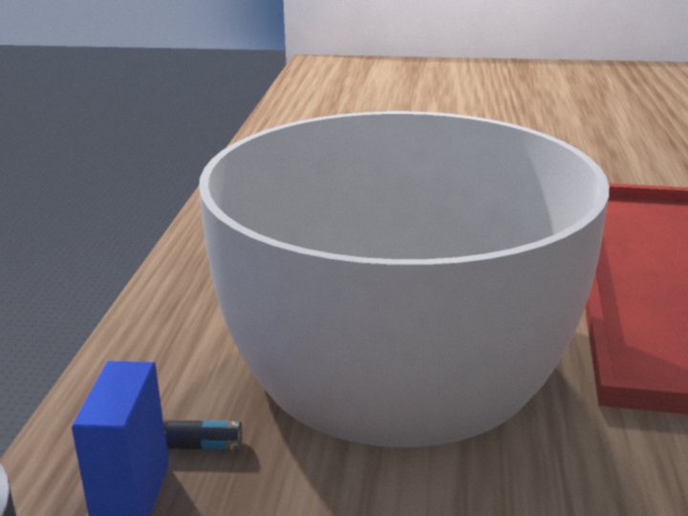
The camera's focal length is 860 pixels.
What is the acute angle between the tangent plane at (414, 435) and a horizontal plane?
62°

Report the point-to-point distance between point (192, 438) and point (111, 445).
74mm

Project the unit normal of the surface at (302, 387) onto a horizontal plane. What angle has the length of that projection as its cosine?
15°

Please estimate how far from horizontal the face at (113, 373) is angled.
0°

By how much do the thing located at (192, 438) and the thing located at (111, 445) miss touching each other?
8mm

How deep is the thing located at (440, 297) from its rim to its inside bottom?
115mm

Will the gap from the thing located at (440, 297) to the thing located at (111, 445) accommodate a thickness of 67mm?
No

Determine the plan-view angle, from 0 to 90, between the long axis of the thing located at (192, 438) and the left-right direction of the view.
2°

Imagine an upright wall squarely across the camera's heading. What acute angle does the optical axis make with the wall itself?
63°

